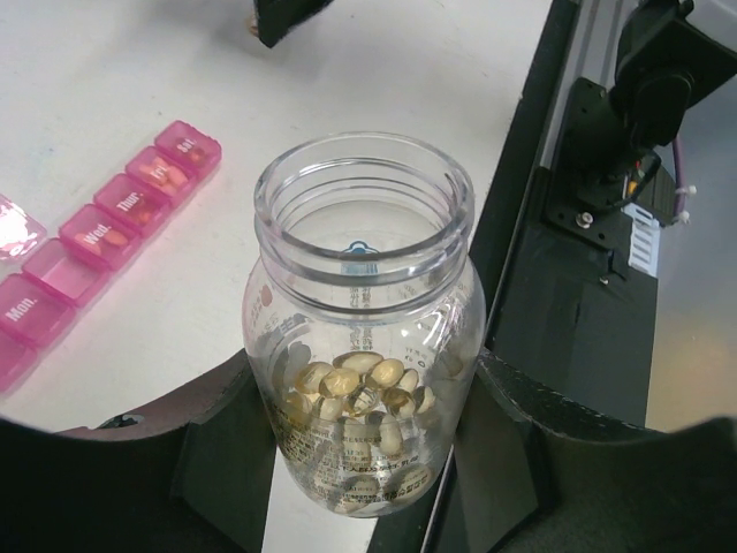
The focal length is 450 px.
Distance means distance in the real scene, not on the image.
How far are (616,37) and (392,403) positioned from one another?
0.60 meters

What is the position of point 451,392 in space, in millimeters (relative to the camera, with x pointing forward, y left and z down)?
(101, -18, 24)

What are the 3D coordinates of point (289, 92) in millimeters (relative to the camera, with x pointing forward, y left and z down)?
(375, 68, -159)

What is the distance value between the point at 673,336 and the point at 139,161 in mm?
428

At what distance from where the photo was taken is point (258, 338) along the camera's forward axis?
0.10m

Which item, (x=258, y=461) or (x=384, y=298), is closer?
(x=384, y=298)

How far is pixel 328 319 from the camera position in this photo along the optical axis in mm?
85

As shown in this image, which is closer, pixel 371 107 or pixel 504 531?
pixel 504 531

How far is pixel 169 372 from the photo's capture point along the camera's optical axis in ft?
0.88

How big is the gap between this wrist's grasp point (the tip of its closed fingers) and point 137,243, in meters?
0.20

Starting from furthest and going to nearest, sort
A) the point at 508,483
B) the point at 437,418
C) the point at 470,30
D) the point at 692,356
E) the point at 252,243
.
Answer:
the point at 470,30, the point at 692,356, the point at 252,243, the point at 437,418, the point at 508,483

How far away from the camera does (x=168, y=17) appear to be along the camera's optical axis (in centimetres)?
37.6

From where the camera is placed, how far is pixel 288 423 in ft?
0.33

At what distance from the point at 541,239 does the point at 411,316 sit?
32.2 centimetres

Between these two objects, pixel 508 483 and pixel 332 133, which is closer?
pixel 508 483

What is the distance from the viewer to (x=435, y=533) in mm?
270

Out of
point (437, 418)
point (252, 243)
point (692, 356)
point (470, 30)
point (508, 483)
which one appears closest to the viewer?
point (508, 483)

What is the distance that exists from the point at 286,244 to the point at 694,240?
0.48 m

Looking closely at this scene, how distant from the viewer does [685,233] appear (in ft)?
1.39

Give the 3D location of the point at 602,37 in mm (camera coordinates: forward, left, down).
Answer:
(518, -269, -285)

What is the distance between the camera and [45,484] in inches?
1.71

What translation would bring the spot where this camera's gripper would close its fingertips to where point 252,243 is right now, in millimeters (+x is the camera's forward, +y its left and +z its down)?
(165, 81, -45)

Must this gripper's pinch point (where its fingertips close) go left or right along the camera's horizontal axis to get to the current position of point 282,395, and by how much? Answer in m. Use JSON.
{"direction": "left", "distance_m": 0.017}

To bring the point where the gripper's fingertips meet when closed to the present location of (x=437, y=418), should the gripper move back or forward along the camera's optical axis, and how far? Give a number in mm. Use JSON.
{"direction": "back", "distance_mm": 48}

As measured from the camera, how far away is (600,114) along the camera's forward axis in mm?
383

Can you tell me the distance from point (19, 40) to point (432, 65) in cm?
33.6

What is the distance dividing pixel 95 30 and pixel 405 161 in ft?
1.25
